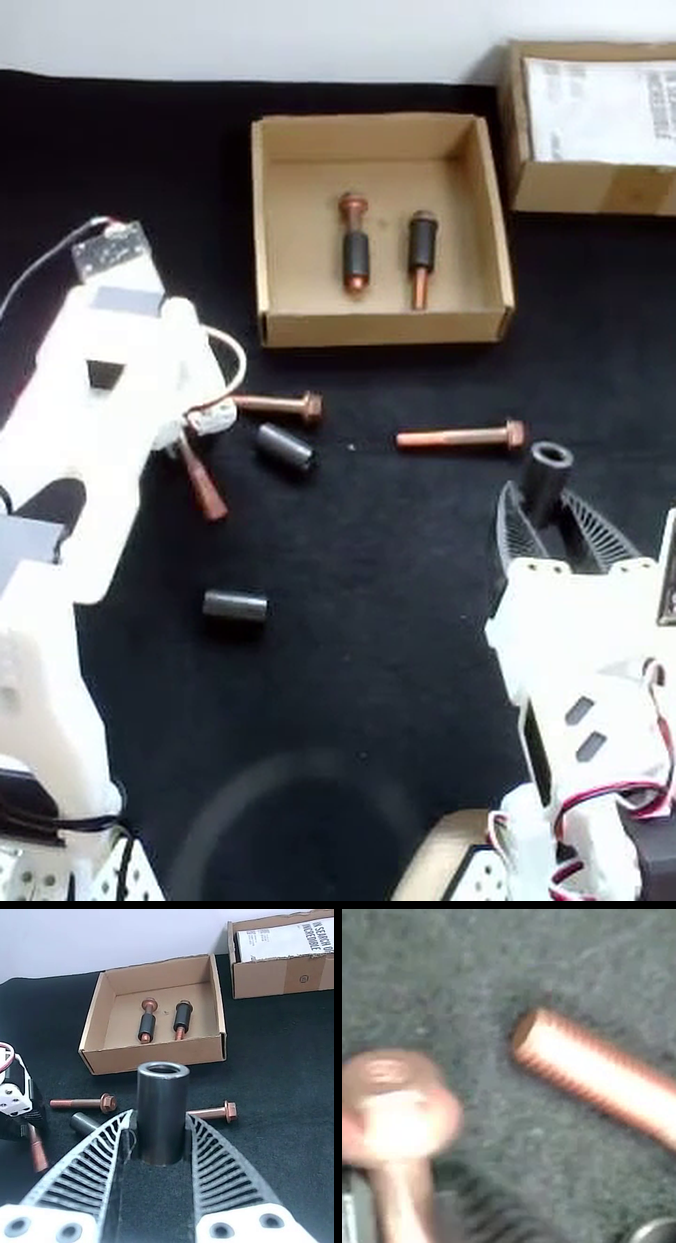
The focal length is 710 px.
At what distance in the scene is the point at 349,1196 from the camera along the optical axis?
10.4 centimetres

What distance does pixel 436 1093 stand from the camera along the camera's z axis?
0.100 meters

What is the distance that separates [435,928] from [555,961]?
0.018 m

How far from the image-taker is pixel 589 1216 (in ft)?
0.399

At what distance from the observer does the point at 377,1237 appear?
10.6 centimetres

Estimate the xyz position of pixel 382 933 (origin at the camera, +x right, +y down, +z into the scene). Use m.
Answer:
(-0.017, -0.020, 0.096)

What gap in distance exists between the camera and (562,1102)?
0.112 m

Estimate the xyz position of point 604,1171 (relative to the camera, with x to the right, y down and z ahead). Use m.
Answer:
(0.015, 0.016, 0.118)

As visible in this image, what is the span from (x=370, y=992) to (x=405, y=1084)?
0.56 inches

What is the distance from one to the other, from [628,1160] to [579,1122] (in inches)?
0.43

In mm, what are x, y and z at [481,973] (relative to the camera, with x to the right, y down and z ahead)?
(-4, -15, 101)

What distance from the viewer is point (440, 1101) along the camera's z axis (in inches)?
3.91

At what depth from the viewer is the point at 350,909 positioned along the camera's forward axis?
94 mm

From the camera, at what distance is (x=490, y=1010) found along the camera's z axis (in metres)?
0.104

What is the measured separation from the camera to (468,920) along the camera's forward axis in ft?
0.321

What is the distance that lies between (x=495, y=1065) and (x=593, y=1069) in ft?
0.048
